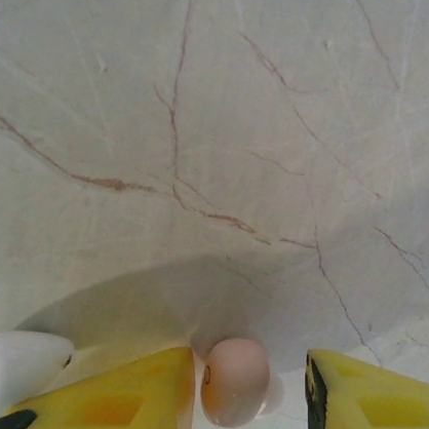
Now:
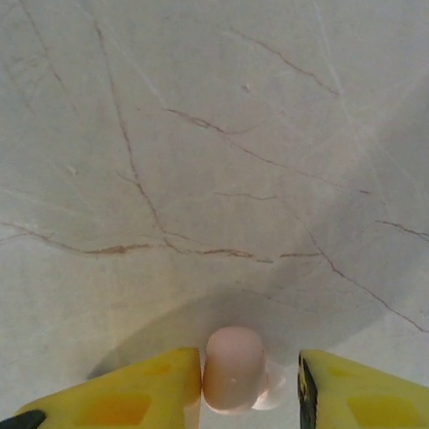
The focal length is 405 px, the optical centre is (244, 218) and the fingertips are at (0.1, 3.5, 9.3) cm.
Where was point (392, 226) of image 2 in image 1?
[383, 236]
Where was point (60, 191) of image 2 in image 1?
[73, 86]
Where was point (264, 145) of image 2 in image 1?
[315, 114]
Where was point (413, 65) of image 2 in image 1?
out of view
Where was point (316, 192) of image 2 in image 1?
[339, 181]
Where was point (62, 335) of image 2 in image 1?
out of view
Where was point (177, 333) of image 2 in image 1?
[140, 301]
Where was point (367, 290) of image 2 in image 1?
[338, 295]
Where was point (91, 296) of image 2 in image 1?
[57, 234]
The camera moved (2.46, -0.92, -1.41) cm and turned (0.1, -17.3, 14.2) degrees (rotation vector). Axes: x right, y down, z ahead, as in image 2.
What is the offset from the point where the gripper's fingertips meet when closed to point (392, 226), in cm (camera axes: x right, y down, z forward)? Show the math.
In image 1: (383, 236)
Lens distortion: small
With the camera's turn undone = (383, 236) rotated by (-0.1, 17.3, -14.2) degrees = (540, 182)
Shift in x = 540 − 392 = 148 px
Pixels from centre = 540 − 244 = 296 px
Depth = (focal length × move right − pixels from centre × move ahead) / shift = (405 × 2.46 − 296 × (-1.41)) / 148 = (996.3 − (-417.36)) / 148 = 1413.66 / 148 = 9.6 cm
Right of the camera = (x − centre x) × depth / focal length = (392 − 244) × 9.6 / 405 = 3.5 cm
Down from the camera = (y − centre y) × depth / focal length = (226 − 218) × 9.6 / 405 = 0.2 cm
From the fingertips = (right, down, depth) − fingertips = (3.5, 0.2, 9.6) − (0.1, 3.5, 9.3) = (3.4, -3.3, 0.3) cm
Between the fingers? no
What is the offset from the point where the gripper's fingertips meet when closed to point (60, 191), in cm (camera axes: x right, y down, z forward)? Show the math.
In image 1: (73, 86)
Lens distortion: small
With the camera's turn undone = (73, 86) rotated by (-0.1, 17.3, -14.2) degrees = (179, 126)
Shift in x = 179 − 60 = 119 px
Pixels from centre = 179 − 244 = -65 px
Depth = (focal length × move right − pixels from centre × move ahead) / shift = (405 × 2.46 − (-65) × (-1.41)) / 119 = (996.3 − 91.65) / 119 = 904.65 / 119 = 7.6 cm
Right of the camera = (x − centre x) × depth / focal length = (60 − 244) × 7.6 / 405 = -3.5 cm
Down from the camera = (y − centre y) × depth / focal length = (191 − 218) × 7.6 / 405 = -0.5 cm
From the fingertips = (right, down, depth) − fingertips = (-3.5, -0.5, 7.6) − (0.1, 3.5, 9.3) = (-3.6, -4.0, -1.7) cm
Between the fingers? no
